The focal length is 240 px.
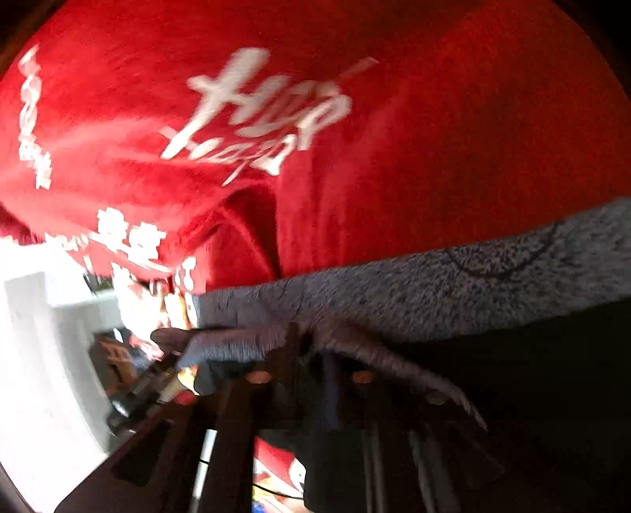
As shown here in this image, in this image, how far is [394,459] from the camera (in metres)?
0.044

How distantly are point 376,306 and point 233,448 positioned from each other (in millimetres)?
94

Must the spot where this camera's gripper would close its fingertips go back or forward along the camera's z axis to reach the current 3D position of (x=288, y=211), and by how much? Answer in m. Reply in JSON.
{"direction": "forward", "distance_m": 0.050}

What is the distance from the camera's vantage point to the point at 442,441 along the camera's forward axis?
4.7 centimetres

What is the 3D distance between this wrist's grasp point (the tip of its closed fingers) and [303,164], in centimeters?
11.4

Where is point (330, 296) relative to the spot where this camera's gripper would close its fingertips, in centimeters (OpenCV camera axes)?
(1.0, -1.9, 1.3)

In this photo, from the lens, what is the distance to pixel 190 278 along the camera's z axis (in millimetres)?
436

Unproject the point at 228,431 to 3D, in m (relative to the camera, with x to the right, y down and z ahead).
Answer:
(-0.023, 0.044, 0.051)

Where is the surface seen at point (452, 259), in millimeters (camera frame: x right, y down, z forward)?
(56, -3, 85)

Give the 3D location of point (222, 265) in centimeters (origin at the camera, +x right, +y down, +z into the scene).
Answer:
(-11.8, -0.2, 30.3)

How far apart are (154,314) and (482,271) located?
109.8 centimetres

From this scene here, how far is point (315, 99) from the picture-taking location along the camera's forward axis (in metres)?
0.124

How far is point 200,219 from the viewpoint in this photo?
0.281 metres

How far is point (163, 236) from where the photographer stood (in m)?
0.308

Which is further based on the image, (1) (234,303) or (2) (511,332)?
(1) (234,303)

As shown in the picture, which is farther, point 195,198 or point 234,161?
point 195,198

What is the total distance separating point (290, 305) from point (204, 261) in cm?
23.3

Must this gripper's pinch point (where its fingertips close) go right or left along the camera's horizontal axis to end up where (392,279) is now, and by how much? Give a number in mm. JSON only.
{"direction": "right", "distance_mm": 37}

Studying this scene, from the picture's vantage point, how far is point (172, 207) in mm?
245

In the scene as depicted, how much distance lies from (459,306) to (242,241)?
0.228m

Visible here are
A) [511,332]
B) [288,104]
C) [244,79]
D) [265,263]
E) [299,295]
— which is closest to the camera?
[511,332]

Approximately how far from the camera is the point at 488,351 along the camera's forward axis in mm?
74

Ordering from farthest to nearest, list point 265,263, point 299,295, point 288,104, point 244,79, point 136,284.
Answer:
point 136,284 → point 265,263 → point 299,295 → point 288,104 → point 244,79

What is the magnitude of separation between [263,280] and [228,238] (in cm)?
8.3

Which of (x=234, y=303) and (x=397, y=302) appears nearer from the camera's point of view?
(x=397, y=302)

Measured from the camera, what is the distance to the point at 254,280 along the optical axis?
0.253m

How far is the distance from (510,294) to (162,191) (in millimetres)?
291
